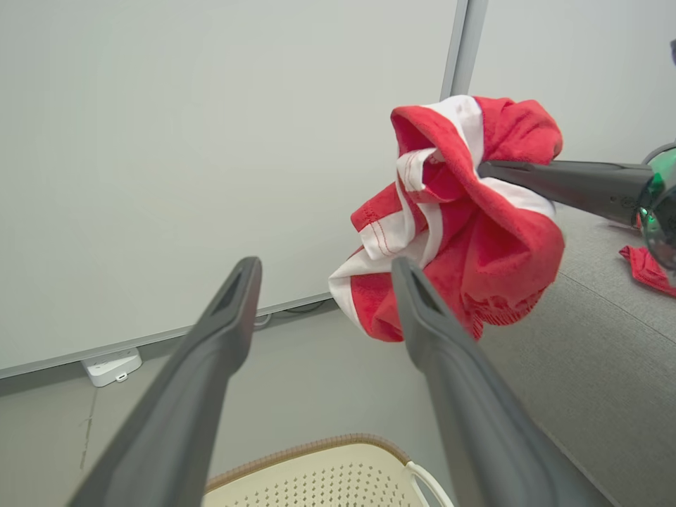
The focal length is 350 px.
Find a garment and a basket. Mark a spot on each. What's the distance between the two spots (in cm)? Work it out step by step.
Garment: at (470, 224), depth ≈ 18.2 cm
Basket: at (352, 469), depth ≈ 44.7 cm
Difference in the image plane ≈ 31.1 cm
Depth difference = 44.7 - 18.2 = 26.5 cm
Total distance = √(difference in the image plane² + depth difference²) = √(31.1² + 26.5²) = 40.9 cm
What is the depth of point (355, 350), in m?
0.78
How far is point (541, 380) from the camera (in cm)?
48.2
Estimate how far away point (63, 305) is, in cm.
57.2
